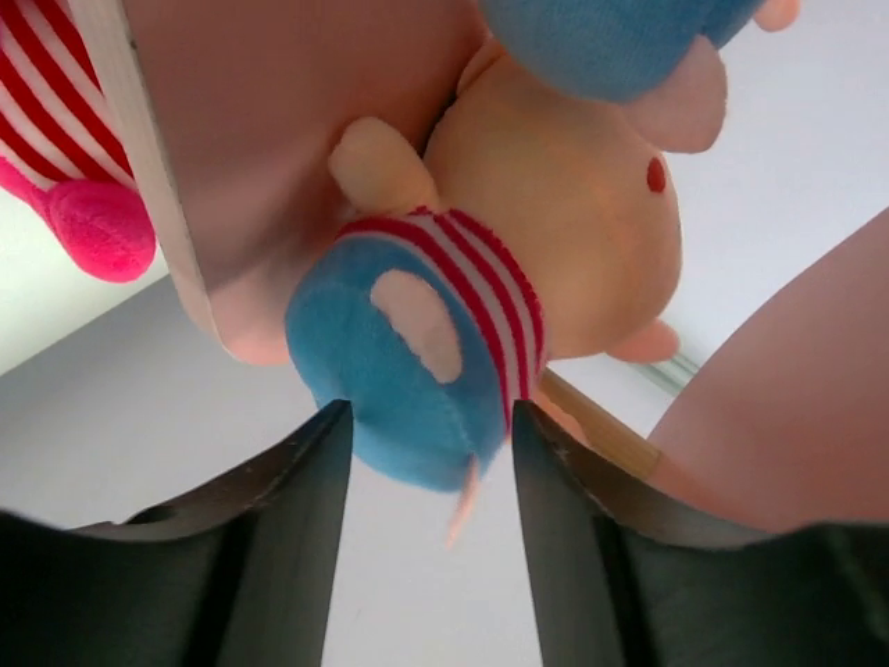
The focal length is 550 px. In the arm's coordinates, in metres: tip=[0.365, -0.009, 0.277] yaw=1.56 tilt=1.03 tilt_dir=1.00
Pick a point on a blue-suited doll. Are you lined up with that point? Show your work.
Blue-suited doll: pixel (457, 346)
Where the gripper would land if lowered straight down: (295, 313)
Offset right in the picture ≈ 0.016 m
Offset up in the picture ≈ 0.019 m (as if seen from straight overhead; perspective puts the point's pixel below the landing spot)
Picture right, in the arm's axes = (cos(yaw), sin(yaw)) = (cos(1.56), sin(1.56)) = (0.011, 1.000)
Picture up, in the arm's axes = (-sin(yaw), cos(yaw)) = (-1.000, 0.011)
Move = offset right × picture right + offset up × picture up = 0.016 × (0.011, 1.000) + 0.019 × (-1.000, 0.011) = (-0.019, 0.016) m
Goal = tip + move = (0.365, -0.009) + (-0.019, 0.016) = (0.346, 0.007) m
Distance to move = √((-0.019)² + 0.016²) = 0.025 m
Lined up (within 0.02 m)? 0.025 ≥ 0.02, so no
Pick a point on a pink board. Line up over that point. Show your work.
Pink board: pixel (279, 139)
Where the gripper would land if lowered straight down: (295, 313)
Offset right in the picture ≈ 0.030 m (as if seen from straight overhead; perspective puts the point's pixel left of the landing spot)
Offset up in the picture ≈ 0.033 m
Picture right, in the arm's axes = (cos(yaw), sin(yaw)) = (cos(1.56), sin(1.56)) = (0.011, 1.000)
Picture up, in the arm's axes = (-sin(yaw), cos(yaw)) = (-1.000, 0.011)
Move = offset right × picture right + offset up × picture up = 0.030 × (0.011, 1.000) + 0.033 × (-1.000, 0.011) = (-0.033, 0.030) m
Goal = tip + move = (0.365, -0.009) + (-0.033, 0.030) = (0.332, 0.021) m
Distance to move = √((-0.033)² + 0.030²) = 0.045 m
Already lined up (within 0.02 m)? 0.045 ≥ 0.02, so no
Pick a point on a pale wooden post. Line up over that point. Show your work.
Pale wooden post: pixel (597, 424)
Where the gripper would land if lowered straight down: (295, 313)
Offset right in the picture ≈ 0.044 m
Offset up in the picture ≈ -0.090 m
Picture right, in the arm's axes = (cos(yaw), sin(yaw)) = (cos(1.56), sin(1.56)) = (0.011, 1.000)
Picture up, in the arm's axes = (-sin(yaw), cos(yaw)) = (-1.000, 0.011)
Move = offset right × picture right + offset up × picture up = 0.044 × (0.011, 1.000) + (-0.090) × (-1.000, 0.011) = (0.090, 0.043) m
Goal = tip + move = (0.365, -0.009) + (0.090, 0.043) = (0.455, 0.034) m
Distance to move = √(0.090² + 0.043²) = 0.100 m
Already lined up (within 0.02 m)? 0.100 ≥ 0.02, so no
